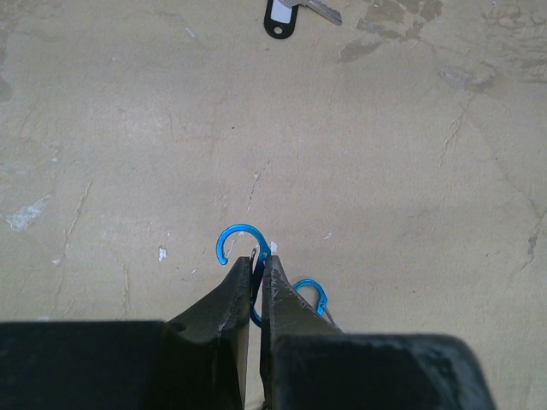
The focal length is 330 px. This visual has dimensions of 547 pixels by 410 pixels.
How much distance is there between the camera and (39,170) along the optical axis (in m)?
0.208

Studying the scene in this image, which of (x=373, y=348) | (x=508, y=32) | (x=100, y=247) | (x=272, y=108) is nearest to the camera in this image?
(x=373, y=348)

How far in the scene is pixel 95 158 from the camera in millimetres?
212

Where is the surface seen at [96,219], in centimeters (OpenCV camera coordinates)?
(-11.5, 0.8, 20.9)

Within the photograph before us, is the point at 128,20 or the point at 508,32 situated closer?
the point at 128,20

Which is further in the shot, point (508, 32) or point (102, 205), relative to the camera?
point (508, 32)

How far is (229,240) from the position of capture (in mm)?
216

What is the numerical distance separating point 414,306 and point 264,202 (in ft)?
0.407

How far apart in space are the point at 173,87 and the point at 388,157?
155 mm

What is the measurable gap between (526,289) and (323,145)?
0.177m

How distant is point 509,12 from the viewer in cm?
25.5

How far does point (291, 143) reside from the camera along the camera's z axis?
22.7 centimetres

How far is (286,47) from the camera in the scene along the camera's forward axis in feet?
0.765

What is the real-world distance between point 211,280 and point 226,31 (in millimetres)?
171

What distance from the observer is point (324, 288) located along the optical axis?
219mm

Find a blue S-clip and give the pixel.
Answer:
(263,250)

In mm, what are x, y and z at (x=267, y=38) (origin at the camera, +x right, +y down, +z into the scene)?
(-7, -120, 232)

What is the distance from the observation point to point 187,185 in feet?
0.712
